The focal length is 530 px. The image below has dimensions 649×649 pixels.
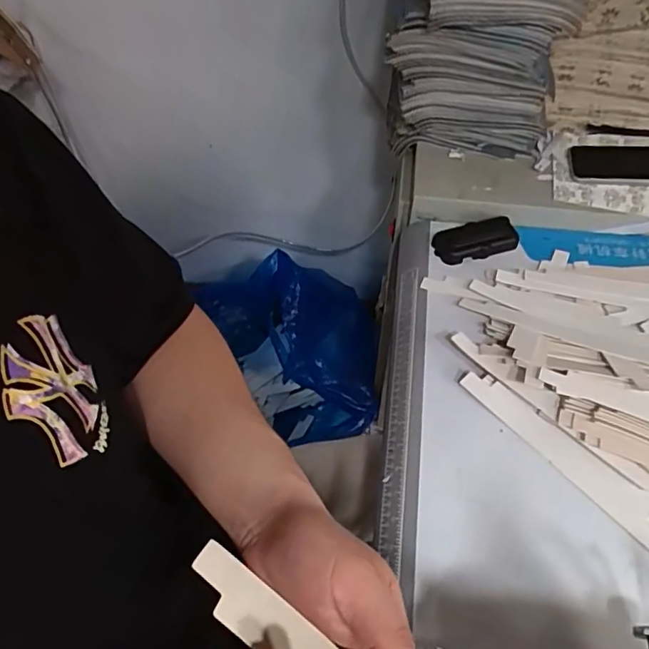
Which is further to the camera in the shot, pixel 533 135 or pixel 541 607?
pixel 533 135

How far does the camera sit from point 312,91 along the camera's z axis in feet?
3.359

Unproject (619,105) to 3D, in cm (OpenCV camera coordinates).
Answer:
(41.6, -30.9, 75.3)

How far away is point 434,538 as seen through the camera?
0.485 meters

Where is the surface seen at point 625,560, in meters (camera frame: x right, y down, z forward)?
(0.265, 0.208, 0.469)

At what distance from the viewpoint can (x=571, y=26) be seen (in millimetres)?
652

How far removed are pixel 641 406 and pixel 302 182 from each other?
834 mm

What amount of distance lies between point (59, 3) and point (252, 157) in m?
0.447

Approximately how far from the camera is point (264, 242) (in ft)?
4.054

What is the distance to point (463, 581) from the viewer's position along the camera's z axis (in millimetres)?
468

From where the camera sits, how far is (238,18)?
0.978 metres

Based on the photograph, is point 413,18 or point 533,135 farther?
point 533,135

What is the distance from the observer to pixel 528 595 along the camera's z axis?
1.505 feet

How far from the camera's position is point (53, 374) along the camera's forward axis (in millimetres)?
252

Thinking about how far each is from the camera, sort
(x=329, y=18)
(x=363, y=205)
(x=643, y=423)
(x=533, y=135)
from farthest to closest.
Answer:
(x=363, y=205)
(x=329, y=18)
(x=533, y=135)
(x=643, y=423)

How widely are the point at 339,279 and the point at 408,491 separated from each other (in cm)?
87.8

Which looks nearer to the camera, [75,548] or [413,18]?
[75,548]

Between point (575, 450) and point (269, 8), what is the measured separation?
0.870m

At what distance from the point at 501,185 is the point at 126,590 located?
0.629 m

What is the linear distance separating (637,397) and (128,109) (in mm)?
1053

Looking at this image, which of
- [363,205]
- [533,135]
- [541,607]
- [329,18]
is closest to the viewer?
[541,607]

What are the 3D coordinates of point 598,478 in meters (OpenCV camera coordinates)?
(0.257, 0.145, 0.500)

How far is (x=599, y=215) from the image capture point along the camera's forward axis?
2.269 ft
